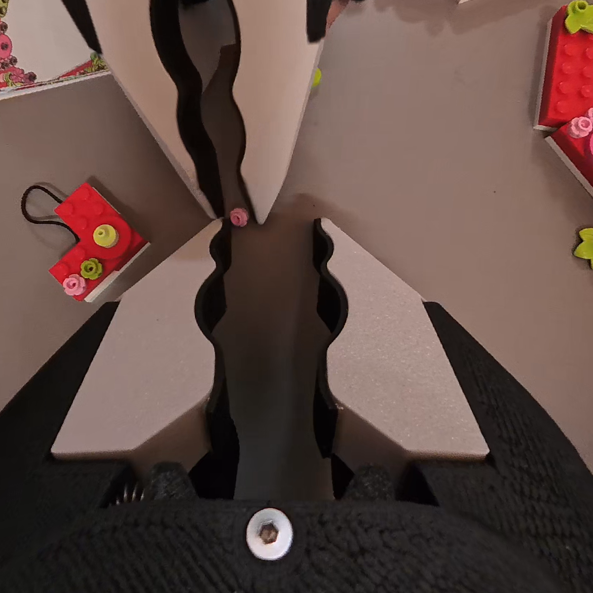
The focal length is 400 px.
between the surface at (3, 466) and the surface at (220, 335) which is further from camera
Answer: The surface at (220, 335) is deeper.
How far away from the viewer does the surface at (515, 61) sit?
Answer: Around 161 mm.
If you measured from the camera, would the surface at (276, 173) or the surface at (153, 151) be closer?
Answer: The surface at (276, 173) is nearer the lens.
Which one is more distant from the lens: the surface at (63, 56) or the surface at (480, 363)?
Answer: That's the surface at (63, 56).
